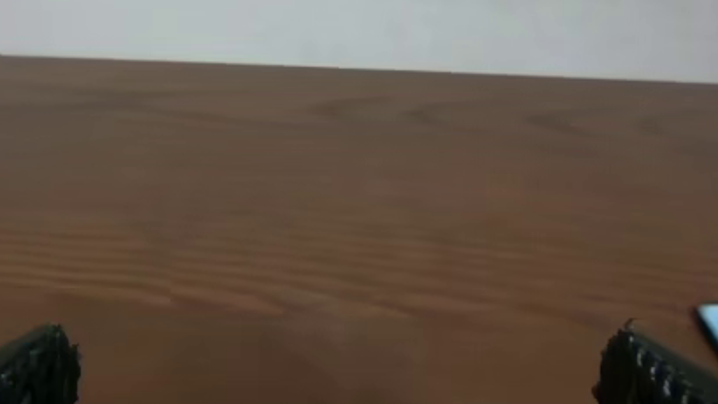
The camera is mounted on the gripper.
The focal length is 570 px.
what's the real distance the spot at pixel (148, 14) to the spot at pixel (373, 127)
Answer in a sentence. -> My estimate is 11.2 inches.
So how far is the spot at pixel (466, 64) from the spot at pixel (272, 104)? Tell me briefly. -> Approximately 8.6 inches.
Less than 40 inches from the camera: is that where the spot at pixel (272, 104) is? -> Yep
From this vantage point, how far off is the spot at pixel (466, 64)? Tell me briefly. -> About 23.9 inches from the camera.
